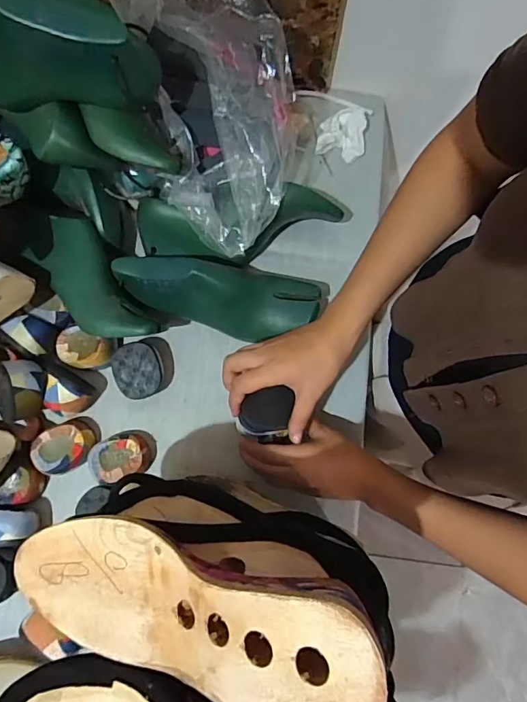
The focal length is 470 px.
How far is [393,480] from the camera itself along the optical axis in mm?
435

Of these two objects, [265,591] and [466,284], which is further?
[466,284]

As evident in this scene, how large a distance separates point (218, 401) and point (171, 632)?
0.284 meters

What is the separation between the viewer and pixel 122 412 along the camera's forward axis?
0.540 m

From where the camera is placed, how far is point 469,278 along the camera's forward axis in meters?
0.288

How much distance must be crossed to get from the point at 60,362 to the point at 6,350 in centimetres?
5.7

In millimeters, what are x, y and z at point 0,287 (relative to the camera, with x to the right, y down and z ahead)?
(-250, -61, 449)

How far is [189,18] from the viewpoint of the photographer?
1.413ft

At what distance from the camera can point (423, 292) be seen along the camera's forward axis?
366mm

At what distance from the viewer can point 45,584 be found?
0.988 feet

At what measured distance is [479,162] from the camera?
387 millimetres

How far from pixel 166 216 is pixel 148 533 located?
1.152 feet

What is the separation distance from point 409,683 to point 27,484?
107.8 cm

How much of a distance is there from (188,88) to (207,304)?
22.4 cm

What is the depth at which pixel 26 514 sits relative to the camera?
0.490m

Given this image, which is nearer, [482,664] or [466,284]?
[466,284]

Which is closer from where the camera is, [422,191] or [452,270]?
[452,270]

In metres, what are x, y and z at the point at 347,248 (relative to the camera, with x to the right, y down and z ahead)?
(0.101, -0.124, 0.570)

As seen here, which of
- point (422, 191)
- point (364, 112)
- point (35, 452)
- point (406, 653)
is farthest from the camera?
point (406, 653)

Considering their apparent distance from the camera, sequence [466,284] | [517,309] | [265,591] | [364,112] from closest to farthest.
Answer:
[265,591], [517,309], [466,284], [364,112]

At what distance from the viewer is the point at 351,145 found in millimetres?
572

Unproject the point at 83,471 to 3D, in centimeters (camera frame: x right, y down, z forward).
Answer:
(-19.9, 13.3, 52.2)

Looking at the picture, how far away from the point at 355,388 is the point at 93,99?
392 mm
